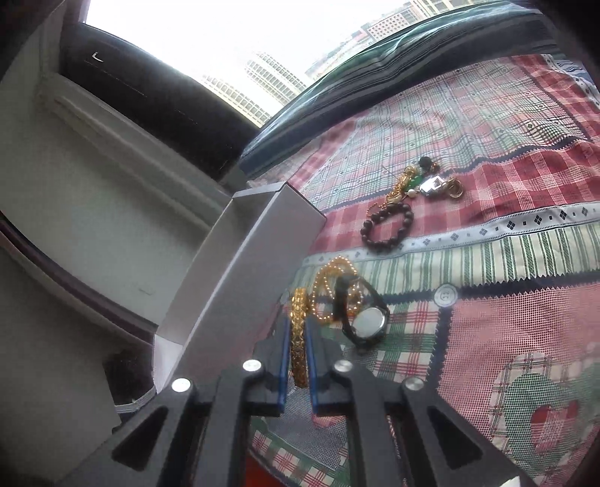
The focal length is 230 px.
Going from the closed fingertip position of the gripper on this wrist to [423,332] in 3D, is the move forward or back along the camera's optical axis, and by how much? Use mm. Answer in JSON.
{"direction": "forward", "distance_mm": 43}

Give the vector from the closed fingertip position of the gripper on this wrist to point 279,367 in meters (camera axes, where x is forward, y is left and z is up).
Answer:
(-0.046, 0.007, -0.006)

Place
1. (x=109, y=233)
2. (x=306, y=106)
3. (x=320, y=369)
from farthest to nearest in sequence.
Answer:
(x=109, y=233), (x=306, y=106), (x=320, y=369)

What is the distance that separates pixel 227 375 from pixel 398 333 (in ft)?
0.56

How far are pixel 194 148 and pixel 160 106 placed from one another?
310mm

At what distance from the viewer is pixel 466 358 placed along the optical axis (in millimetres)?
131

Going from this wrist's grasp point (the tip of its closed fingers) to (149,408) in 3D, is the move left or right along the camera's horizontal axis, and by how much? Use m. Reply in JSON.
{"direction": "left", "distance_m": 0.049}

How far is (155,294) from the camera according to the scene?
1.08 metres

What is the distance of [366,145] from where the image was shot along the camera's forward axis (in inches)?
16.06

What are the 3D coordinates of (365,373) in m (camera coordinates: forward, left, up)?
(0.077, -0.026, -0.044)

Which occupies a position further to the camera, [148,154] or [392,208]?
[148,154]

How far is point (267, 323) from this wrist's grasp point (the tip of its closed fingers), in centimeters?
24.9

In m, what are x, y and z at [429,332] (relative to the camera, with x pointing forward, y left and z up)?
(0.168, -0.115, -0.064)

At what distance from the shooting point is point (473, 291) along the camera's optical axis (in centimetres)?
15.4

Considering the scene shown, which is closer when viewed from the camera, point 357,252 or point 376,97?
point 357,252

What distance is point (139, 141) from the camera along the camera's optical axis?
0.77m

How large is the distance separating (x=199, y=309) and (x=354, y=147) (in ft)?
1.87

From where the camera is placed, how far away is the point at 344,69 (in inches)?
16.66

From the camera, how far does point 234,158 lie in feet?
3.22

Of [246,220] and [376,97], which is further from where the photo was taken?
[246,220]

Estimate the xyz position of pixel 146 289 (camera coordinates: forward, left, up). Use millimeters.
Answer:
(1049, 809, -165)

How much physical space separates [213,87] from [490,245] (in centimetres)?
103.7

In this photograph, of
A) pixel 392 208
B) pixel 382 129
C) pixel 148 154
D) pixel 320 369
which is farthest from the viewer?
pixel 148 154

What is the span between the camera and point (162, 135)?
0.91 meters

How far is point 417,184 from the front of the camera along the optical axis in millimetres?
263

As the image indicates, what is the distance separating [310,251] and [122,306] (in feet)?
3.75

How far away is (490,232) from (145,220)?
1.37 m
